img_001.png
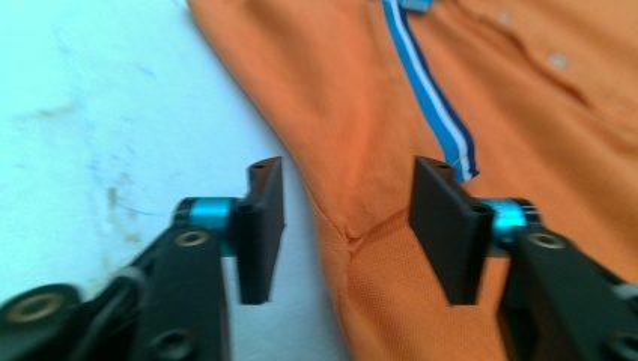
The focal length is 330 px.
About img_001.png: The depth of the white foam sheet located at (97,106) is 6 in.
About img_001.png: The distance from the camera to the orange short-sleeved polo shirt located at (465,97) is 8 in.
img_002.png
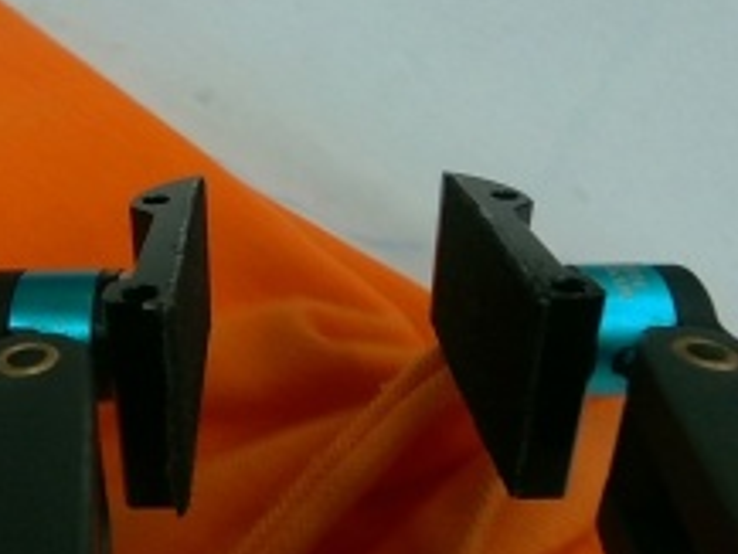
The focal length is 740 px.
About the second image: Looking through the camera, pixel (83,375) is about 3 in away.
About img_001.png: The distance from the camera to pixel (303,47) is 7 in.
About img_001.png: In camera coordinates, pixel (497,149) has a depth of 7 in.
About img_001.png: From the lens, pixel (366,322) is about 5 in away.
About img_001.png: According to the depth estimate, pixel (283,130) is 6 in from the camera.
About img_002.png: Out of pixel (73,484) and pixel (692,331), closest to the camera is pixel (73,484).
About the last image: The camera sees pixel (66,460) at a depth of 2 in.
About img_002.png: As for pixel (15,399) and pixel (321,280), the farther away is pixel (321,280).
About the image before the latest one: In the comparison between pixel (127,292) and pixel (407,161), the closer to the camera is pixel (127,292).
